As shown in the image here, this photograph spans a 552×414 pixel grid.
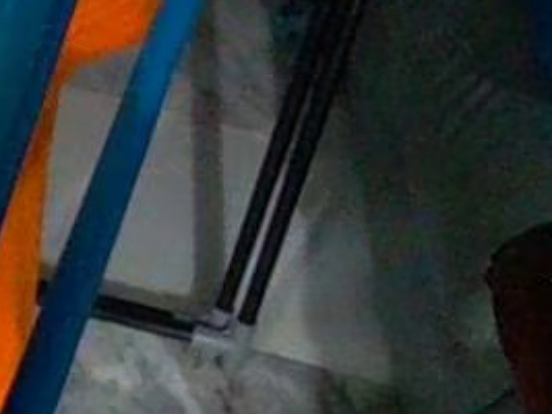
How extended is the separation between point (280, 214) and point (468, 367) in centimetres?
19.2

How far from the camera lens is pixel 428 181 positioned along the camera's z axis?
648mm

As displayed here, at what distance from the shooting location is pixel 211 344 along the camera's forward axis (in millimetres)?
778

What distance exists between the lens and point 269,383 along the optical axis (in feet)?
2.599

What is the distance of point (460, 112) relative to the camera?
2.030 ft

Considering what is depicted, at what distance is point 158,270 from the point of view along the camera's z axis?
833 mm

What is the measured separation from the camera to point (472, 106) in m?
0.608

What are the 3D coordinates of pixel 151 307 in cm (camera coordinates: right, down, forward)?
(-11.7, 9.4, 77.7)

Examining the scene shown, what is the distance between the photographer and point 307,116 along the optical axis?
67.4cm

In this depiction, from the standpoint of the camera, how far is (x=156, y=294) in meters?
0.815

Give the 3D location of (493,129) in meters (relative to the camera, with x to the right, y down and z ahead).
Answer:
(0.142, -0.051, 0.584)

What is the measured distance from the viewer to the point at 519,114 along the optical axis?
0.565 metres

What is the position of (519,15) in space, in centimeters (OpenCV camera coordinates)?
(15.5, -12.4, 57.3)
